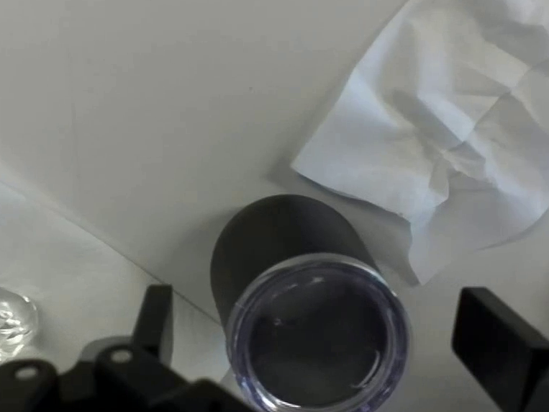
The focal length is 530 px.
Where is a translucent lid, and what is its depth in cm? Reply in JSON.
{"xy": [315, 330], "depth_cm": 24.4}
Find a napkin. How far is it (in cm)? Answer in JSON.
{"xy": [507, 79], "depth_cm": 30.5}
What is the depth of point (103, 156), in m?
0.314
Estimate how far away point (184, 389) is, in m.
0.096
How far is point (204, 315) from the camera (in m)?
0.360
